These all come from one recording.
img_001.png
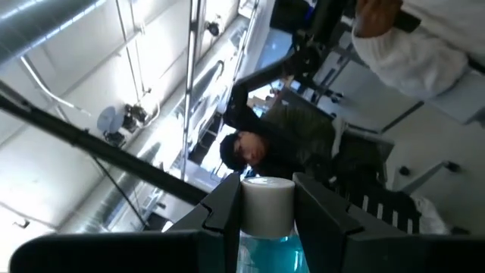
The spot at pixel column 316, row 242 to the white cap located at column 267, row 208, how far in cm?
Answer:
2 centimetres
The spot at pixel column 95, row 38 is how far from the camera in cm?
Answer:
279 centimetres
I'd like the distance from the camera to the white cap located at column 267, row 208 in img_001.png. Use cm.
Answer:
9 centimetres
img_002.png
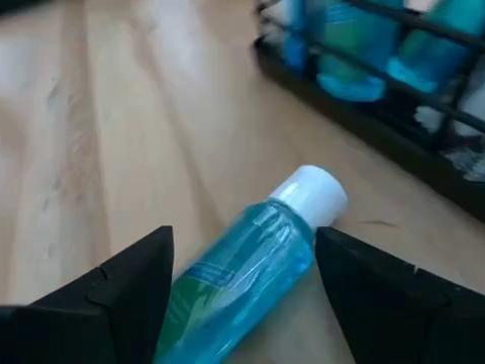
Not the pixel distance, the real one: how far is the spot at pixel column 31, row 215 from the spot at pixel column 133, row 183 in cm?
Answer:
4 centimetres
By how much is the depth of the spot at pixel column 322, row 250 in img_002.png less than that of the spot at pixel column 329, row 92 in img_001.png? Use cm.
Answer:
411 centimetres
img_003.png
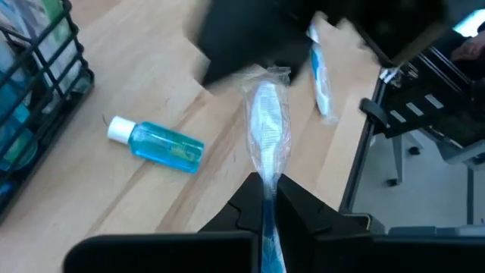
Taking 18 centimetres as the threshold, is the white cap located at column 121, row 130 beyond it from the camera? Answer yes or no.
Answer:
yes
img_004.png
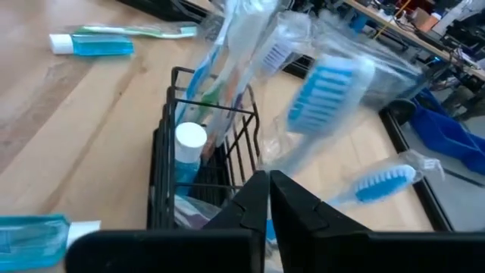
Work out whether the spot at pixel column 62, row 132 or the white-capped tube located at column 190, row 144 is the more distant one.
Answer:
the spot at pixel column 62, row 132
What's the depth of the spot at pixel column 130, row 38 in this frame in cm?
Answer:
37 centimetres
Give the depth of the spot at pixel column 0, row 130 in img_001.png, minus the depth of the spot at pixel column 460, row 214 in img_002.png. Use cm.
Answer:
212 centimetres
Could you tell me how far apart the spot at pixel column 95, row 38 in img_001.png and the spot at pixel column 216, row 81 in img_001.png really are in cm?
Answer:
271 centimetres
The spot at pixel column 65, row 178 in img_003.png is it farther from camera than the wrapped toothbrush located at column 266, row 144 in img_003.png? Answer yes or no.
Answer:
yes
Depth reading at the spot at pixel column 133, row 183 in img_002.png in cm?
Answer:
12 centimetres
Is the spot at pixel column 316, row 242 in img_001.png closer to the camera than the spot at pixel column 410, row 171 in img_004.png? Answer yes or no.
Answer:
yes
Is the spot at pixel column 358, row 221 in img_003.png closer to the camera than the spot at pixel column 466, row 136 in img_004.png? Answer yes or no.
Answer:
yes
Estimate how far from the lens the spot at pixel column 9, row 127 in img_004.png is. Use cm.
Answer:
22 centimetres
